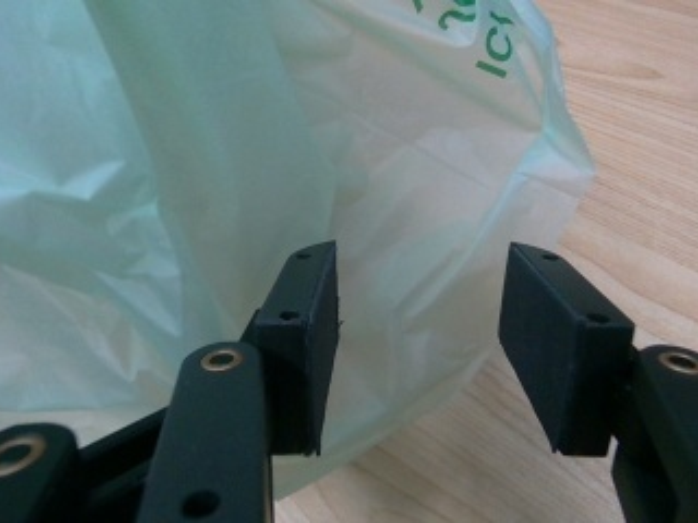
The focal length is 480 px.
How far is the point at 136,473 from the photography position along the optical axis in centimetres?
6.6

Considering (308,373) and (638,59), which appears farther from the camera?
(638,59)

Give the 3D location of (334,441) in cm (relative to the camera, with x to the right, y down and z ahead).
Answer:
(-0.4, 5.5, 14.5)

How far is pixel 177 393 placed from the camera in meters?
0.065

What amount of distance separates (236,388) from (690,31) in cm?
27.8

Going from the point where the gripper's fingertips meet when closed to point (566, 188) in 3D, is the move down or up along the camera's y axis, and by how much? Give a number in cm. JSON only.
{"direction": "up", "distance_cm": 3.5}

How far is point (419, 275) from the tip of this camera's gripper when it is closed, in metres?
0.054

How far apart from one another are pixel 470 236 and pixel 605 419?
0.102 metres

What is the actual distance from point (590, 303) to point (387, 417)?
3.31 inches

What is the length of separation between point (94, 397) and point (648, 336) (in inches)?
7.11

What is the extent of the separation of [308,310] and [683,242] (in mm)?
157

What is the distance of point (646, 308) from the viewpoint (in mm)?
156

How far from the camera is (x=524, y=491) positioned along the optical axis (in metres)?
0.134

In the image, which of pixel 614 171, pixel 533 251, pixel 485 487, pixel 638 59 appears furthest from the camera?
pixel 638 59

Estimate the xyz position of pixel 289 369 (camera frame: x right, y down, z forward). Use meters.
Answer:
(-0.009, 0.017, 0.076)

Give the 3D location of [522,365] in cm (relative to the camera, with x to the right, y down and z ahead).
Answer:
(3.4, 2.1, 9.2)

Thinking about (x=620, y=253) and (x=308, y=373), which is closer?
(x=308, y=373)

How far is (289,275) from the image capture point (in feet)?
0.300

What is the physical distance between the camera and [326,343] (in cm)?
8.8

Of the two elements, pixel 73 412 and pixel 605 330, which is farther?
pixel 73 412

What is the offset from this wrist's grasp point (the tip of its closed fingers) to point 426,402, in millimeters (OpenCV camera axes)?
(10, 38, 36)

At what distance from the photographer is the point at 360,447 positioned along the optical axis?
0.145m

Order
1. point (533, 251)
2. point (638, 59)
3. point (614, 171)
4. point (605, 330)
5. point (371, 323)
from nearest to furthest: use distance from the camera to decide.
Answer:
point (605, 330) < point (533, 251) < point (371, 323) < point (614, 171) < point (638, 59)

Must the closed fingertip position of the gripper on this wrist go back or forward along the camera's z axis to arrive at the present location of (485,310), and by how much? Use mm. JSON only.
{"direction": "forward", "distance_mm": 51}

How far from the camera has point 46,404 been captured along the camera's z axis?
0.157 m

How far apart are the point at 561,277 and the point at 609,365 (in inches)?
0.75

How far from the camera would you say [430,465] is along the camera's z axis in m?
0.142
